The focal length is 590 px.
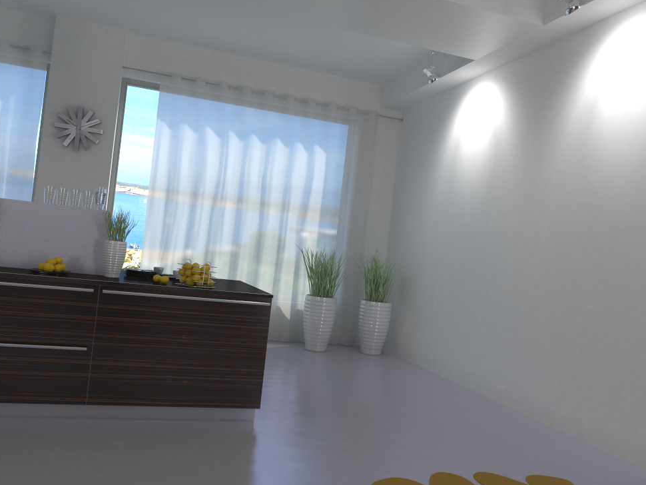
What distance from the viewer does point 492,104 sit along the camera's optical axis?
5.94 metres

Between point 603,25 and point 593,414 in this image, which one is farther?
point 603,25

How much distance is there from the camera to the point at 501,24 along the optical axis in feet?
16.0

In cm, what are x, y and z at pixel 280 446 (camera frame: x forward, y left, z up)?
(351, 25, -121)

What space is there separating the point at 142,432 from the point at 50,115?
4.44m

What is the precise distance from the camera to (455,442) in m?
3.98

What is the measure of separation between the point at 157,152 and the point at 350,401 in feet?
12.8

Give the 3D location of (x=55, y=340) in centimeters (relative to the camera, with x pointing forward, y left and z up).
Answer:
(354, 161, -59)

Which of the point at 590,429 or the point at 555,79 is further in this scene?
the point at 555,79

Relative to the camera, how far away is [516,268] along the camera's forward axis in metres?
5.29

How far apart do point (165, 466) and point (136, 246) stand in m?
4.50

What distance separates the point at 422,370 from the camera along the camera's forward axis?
21.5 feet

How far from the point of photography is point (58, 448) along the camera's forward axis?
3.10 meters

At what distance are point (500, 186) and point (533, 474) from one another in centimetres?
291

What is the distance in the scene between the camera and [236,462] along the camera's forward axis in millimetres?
3168

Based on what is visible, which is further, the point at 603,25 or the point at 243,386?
the point at 603,25

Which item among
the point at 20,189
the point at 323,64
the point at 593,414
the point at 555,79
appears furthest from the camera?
the point at 323,64

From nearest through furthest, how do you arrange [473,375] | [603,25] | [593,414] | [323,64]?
[593,414]
[603,25]
[473,375]
[323,64]

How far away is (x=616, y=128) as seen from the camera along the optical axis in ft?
14.3

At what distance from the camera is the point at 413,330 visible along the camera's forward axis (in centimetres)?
702

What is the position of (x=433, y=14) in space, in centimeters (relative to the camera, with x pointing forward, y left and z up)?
(483, -91, 186)

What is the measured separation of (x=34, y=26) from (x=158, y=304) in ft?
15.1

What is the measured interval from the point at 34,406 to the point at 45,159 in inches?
149
